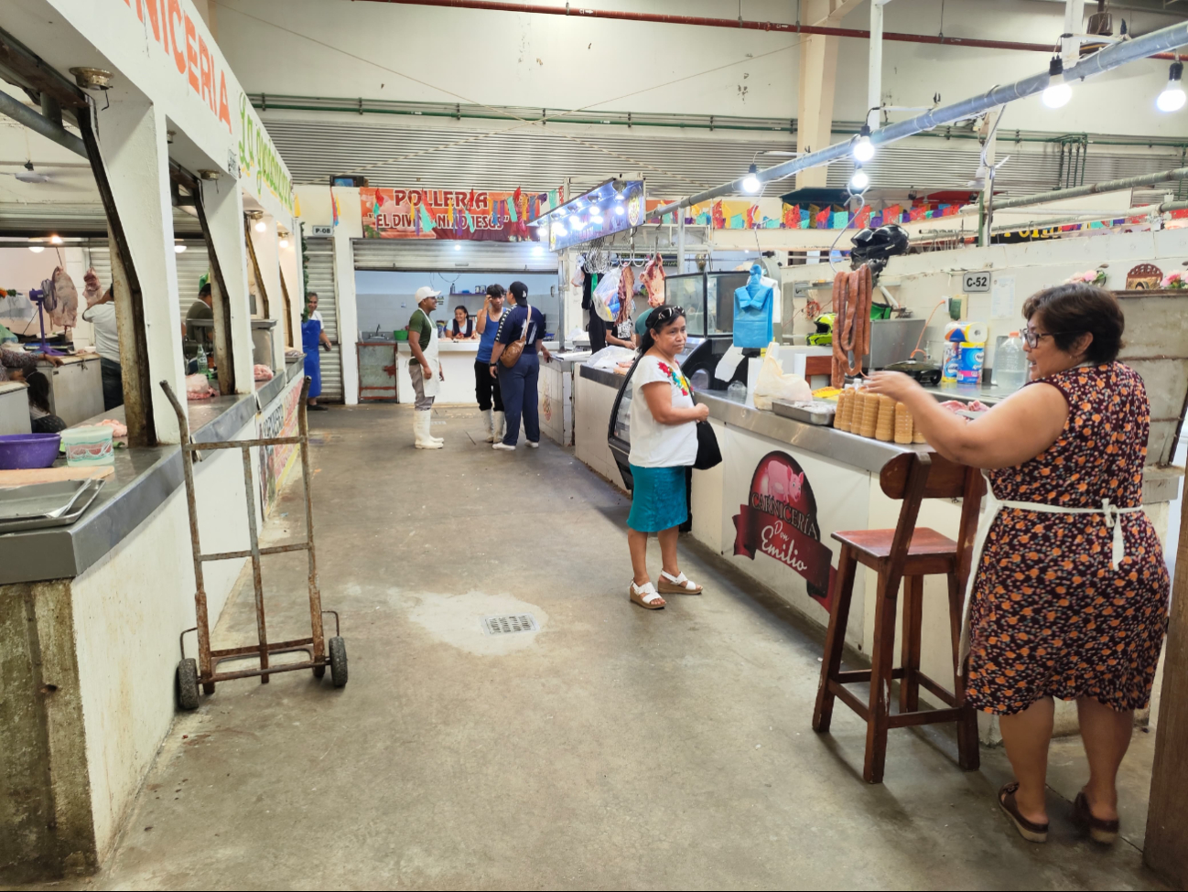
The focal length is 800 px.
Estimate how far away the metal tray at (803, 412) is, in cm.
399.0
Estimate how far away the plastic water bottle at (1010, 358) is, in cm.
481.6
